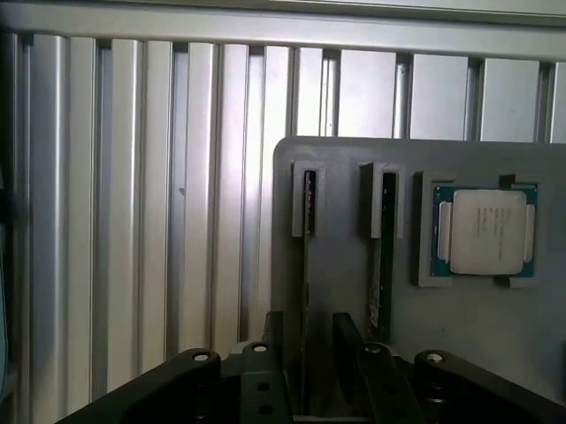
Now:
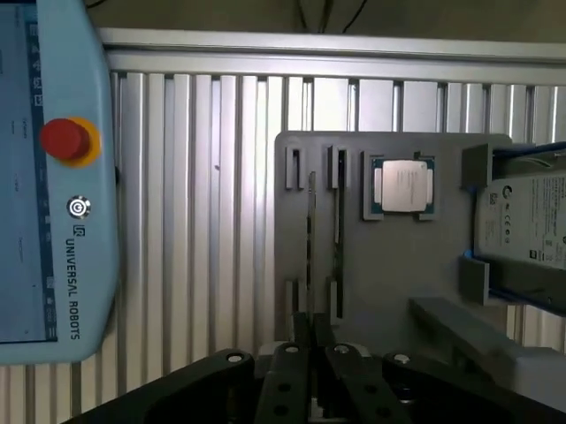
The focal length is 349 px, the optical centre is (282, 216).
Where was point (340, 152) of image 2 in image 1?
[386, 176]
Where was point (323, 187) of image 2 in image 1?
[351, 230]
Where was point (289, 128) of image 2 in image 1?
[299, 128]
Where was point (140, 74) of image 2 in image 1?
[55, 37]
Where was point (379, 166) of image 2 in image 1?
[448, 199]
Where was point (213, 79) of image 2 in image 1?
[177, 47]
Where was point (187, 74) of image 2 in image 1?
[134, 40]
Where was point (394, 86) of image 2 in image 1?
[470, 65]
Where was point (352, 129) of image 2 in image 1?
[399, 131]
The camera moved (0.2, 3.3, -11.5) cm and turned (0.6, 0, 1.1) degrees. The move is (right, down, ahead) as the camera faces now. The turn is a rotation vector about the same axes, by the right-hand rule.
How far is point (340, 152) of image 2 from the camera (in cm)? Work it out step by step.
In image 1: (386, 176)
Lens distortion: small
With the camera's turn undone = (386, 176) rotated by (-0.6, 0, -1.1) degrees = (385, 178)
Parallax in x = 385 - 340 = 45 px
Pixels from centre = 385 - 282 = 103 px
Depth = (focal length × move right - pixels from centre × move ahead) / parallax = (349 × 0.2 - 103 × (-11.5)) / 45 = (69.8 - (-1184.5)) / 45 = 1254.3 / 45 = 27.9 cm
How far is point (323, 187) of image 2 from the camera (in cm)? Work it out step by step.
In image 1: (351, 230)
Lens distortion: small
With the camera's turn undone = (351, 230) rotated by (-0.6, 0, -1.1) degrees = (351, 232)
Parallax in y = 232 - 187 = 45 px
Pixels from centre = 232 - 216 = 16 px
Depth = (focal length × move down - pixels from centre × move ahead) / parallax = (349 × 3.3 - 16 × (-11.5)) / 45 = (1151.7 - (-184)) / 45 = 1335.7 / 45 = 29.7 cm
